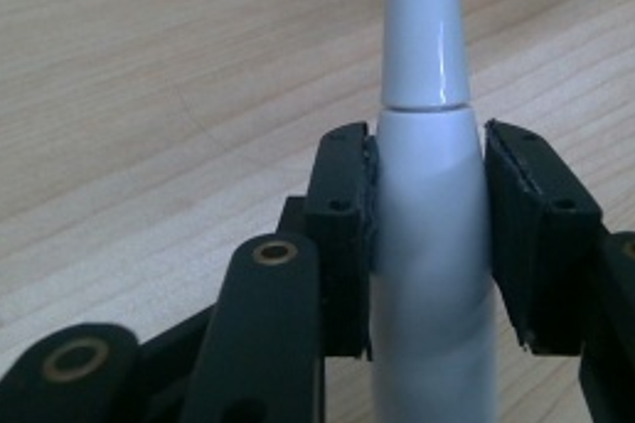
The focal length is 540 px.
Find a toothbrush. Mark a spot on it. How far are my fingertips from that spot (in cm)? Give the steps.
Where the fingertips would meet: at (417, 173), depth ≈ 11.4 cm
Toothbrush: at (431, 271), depth ≈ 9.3 cm
Forward = object depth − fingertip depth = 9.3 − 11.4 = -2.1 cm
Right of the fingertips ≈ 0.1 cm
Down from the fingertips ≈ 1.6 cm
Straight-line distance = √(forward² + right² + down²) = √((-2.1)² + 0.1² + 1.6²) = 2.6 cm
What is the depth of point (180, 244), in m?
0.165
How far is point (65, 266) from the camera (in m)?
0.160
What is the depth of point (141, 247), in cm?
16.4
